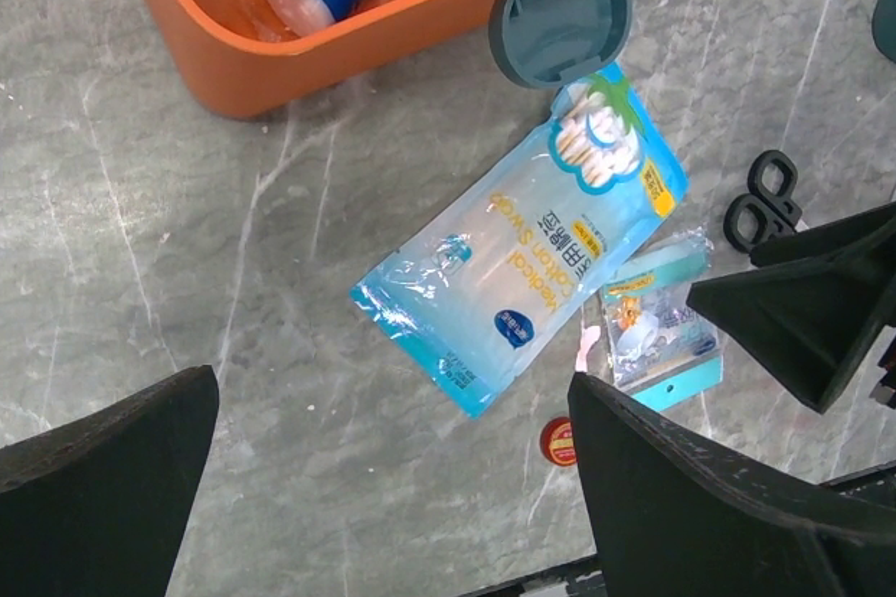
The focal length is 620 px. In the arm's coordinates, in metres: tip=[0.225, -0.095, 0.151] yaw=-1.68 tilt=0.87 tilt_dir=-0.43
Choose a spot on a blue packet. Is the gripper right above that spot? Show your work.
Blue packet: pixel (470, 296)
Where the gripper would land: (290, 325)
Offset right in the picture ≈ 0.084 m
Offset up in the picture ≈ 0.013 m
Picture right, in the arm's axes = (cos(yaw), sin(yaw)) = (cos(-1.68), sin(-1.68)) = (-0.109, -0.994)
Picture up, in the arm's axes = (-sin(yaw), cos(yaw)) = (0.994, -0.109)
Move = offset right × picture right + offset up × picture up = 0.084 × (-0.109, -0.994) + 0.013 × (0.994, -0.109) = (0.004, -0.085) m
New position = tip + move = (0.225, -0.095) + (0.004, -0.085) = (0.229, -0.180) m
Distance to move = √(0.004² + (-0.085)²) = 0.085 m
Lined up (within 0.02 m)? 0.085 ≥ 0.02, so no
